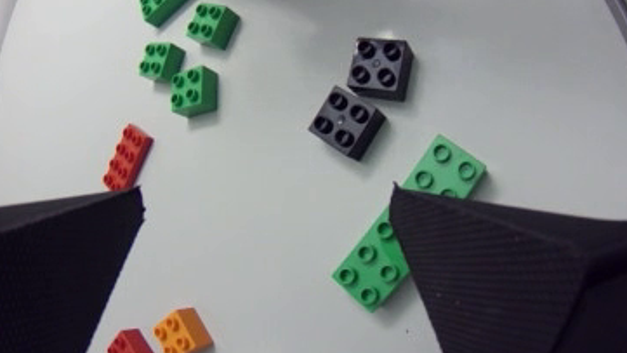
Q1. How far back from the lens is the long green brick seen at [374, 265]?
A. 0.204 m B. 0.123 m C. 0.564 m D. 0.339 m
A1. A

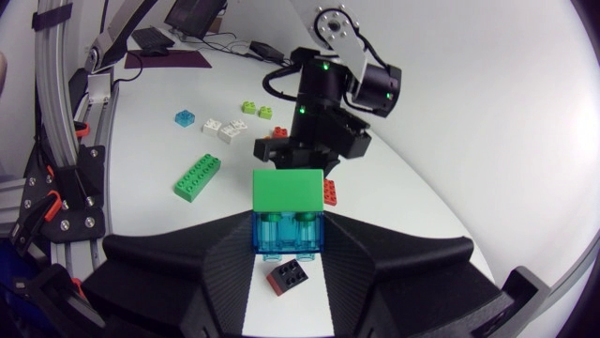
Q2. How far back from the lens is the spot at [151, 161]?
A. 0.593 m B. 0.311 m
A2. B

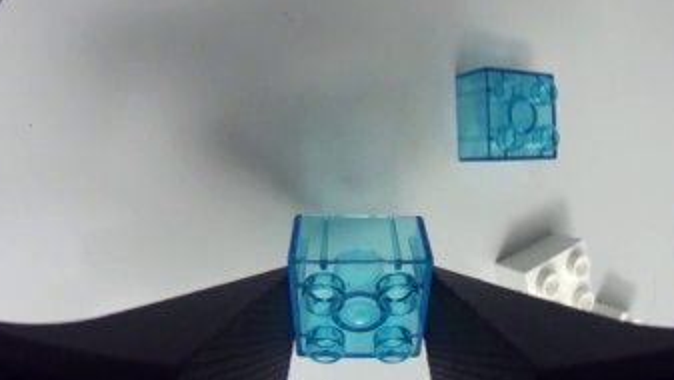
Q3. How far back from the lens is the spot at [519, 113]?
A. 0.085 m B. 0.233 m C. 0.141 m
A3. C

